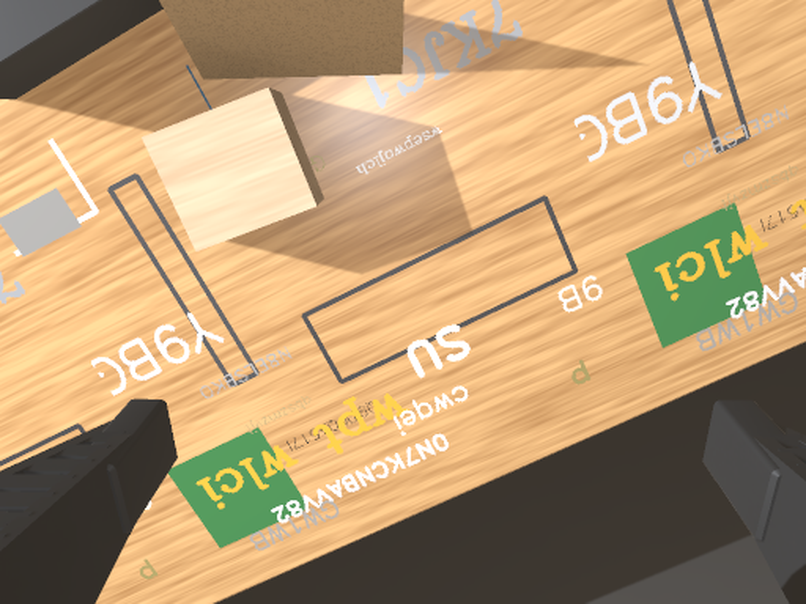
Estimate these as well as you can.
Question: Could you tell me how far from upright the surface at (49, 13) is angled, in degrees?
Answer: approximately 90°

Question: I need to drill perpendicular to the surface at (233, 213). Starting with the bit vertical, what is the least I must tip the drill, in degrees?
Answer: approximately 0°

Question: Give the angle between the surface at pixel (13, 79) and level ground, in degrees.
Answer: approximately 90°

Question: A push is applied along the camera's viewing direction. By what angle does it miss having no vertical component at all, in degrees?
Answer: approximately 74°

